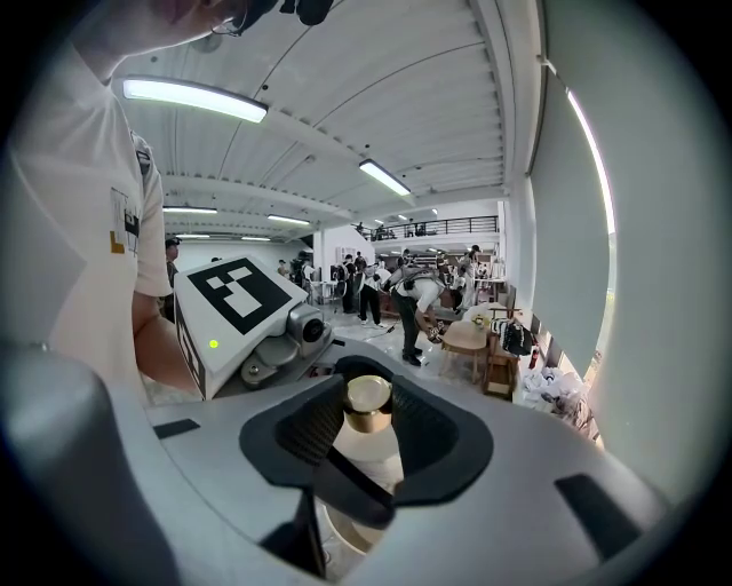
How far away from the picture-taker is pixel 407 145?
75.03 inches

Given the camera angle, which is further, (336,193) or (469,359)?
(336,193)

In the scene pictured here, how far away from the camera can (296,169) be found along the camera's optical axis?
2.445 m

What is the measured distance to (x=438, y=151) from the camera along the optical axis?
1.956 meters

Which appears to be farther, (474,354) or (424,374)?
(424,374)

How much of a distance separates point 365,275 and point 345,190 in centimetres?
188.6

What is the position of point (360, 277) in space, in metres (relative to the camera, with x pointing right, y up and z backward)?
(-0.157, 0.270, -3.550)

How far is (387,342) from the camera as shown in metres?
2.935

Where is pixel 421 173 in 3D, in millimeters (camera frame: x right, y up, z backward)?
(929, 2055, -2630)

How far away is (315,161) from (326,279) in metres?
3.948

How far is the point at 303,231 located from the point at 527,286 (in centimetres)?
608.8

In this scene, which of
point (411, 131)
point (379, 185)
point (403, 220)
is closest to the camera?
point (411, 131)

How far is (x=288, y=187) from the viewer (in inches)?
119.73

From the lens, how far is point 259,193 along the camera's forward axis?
2891 mm

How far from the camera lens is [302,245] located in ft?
20.036

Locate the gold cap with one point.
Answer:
[368,402]

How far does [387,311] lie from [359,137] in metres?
3.664

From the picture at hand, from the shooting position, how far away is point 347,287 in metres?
4.923
